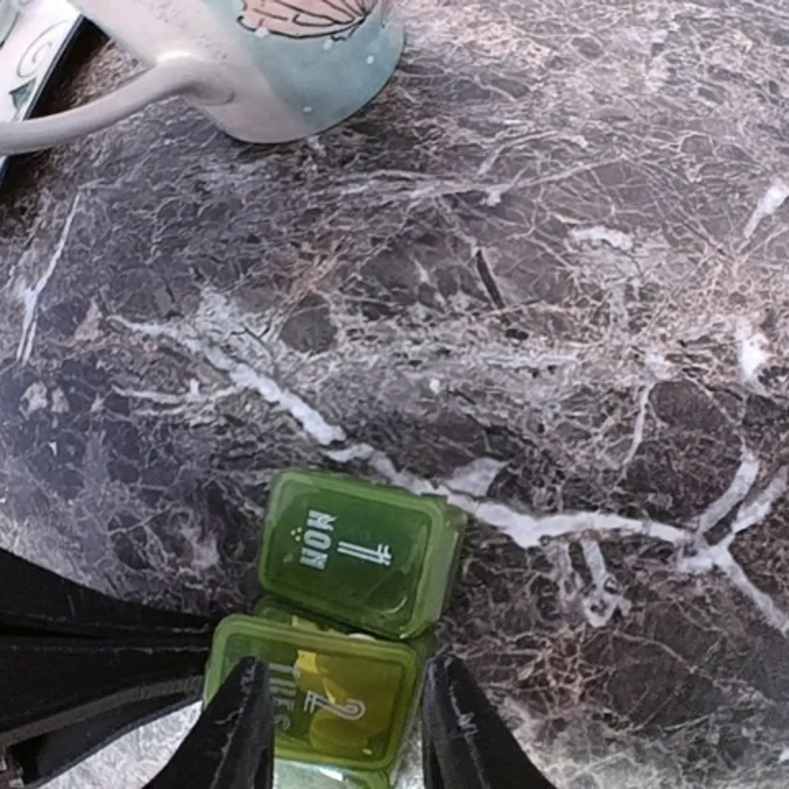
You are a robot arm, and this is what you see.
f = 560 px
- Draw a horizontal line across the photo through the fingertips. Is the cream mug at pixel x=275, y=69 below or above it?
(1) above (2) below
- 1
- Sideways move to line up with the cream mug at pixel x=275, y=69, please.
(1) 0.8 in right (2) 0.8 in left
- 2
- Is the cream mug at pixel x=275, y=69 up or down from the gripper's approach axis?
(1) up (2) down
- 1
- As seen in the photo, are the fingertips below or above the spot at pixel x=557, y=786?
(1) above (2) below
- 1
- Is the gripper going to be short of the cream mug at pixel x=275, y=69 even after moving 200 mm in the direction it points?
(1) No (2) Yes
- 1
